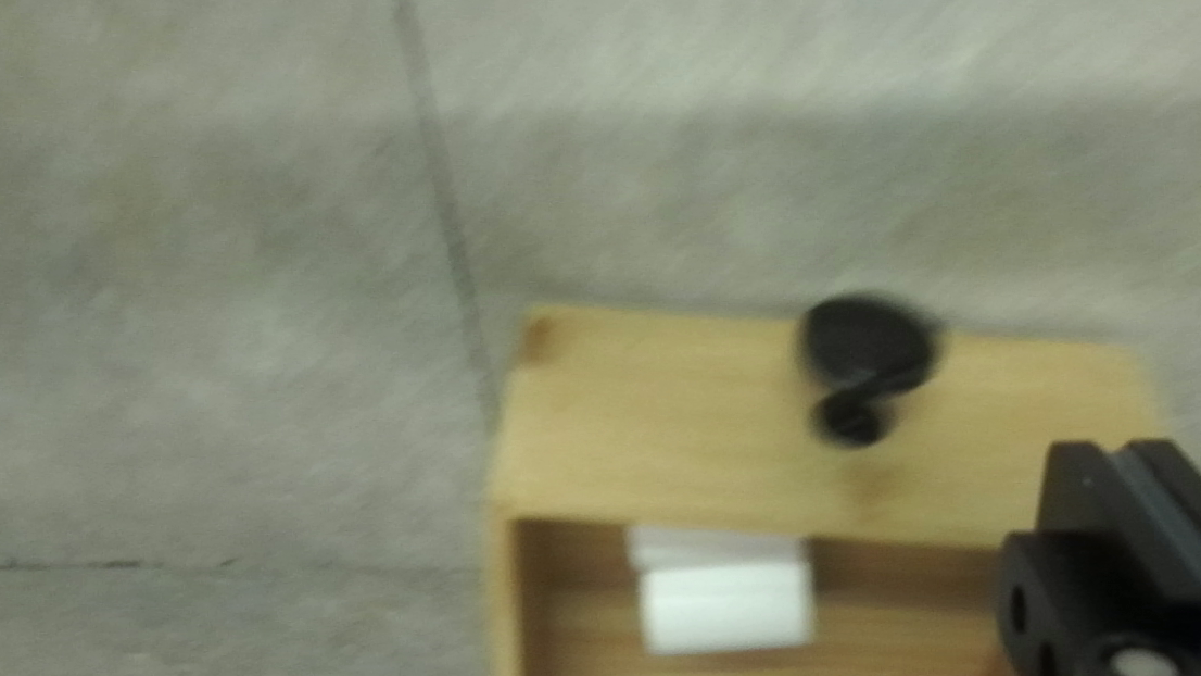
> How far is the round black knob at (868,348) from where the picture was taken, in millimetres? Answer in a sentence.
The distance from the camera to the round black knob at (868,348) is 248 mm.
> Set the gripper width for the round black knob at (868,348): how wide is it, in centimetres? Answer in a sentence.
The physical width of the round black knob at (868,348) comes out to 2.7 cm.
